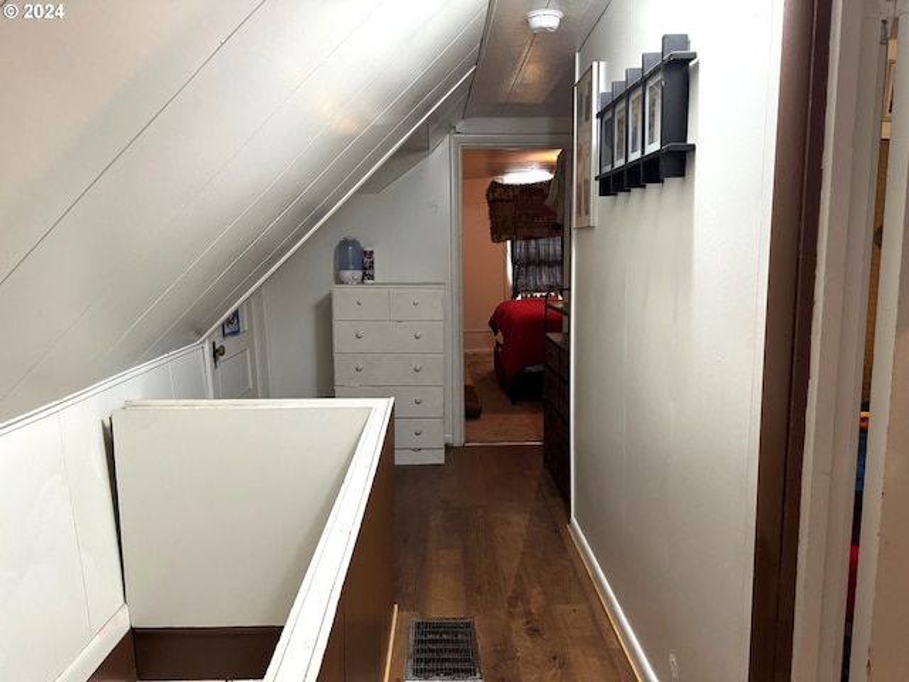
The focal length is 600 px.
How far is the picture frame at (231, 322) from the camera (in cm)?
313.7
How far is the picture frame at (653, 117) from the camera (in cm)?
148.3
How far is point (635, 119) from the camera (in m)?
1.601
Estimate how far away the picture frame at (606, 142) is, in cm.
191.6
